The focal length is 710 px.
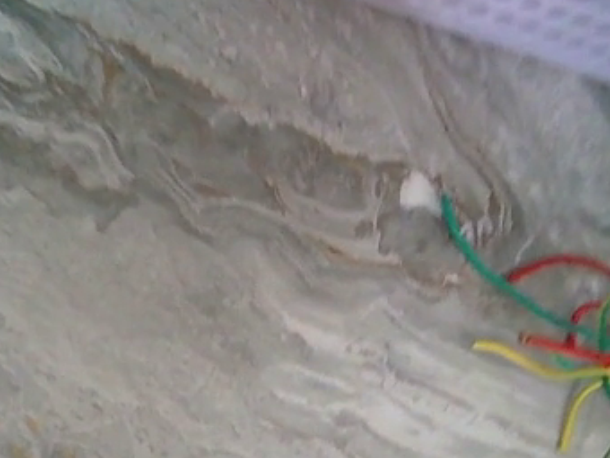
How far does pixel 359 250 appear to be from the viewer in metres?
0.272

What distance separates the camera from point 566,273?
328 millimetres

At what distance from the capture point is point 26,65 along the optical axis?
0.221m

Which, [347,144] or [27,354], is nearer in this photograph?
[27,354]

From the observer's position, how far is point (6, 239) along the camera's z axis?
0.205 metres

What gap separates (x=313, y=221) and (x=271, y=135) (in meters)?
0.036

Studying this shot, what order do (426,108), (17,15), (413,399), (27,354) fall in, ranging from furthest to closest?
(426,108) → (413,399) → (17,15) → (27,354)

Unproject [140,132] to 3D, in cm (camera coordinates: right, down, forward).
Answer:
(-5.6, -3.3, 23.7)

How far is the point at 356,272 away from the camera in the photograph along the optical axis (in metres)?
0.269

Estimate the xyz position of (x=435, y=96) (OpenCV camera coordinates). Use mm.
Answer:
(56, -58, 312)

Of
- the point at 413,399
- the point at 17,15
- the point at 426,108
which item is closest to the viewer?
the point at 17,15

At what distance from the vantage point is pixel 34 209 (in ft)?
0.695

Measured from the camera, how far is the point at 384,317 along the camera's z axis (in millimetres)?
271

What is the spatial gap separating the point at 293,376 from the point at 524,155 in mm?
160

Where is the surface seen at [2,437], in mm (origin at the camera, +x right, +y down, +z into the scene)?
(-86, 59, 192)

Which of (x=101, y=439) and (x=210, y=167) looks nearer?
(x=101, y=439)

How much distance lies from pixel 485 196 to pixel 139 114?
0.156m

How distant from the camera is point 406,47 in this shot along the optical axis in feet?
1.019

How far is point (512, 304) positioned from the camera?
1.004 ft

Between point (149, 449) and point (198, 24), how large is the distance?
0.496 ft

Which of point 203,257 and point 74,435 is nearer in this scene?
point 74,435

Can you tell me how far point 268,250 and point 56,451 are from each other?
0.098 meters
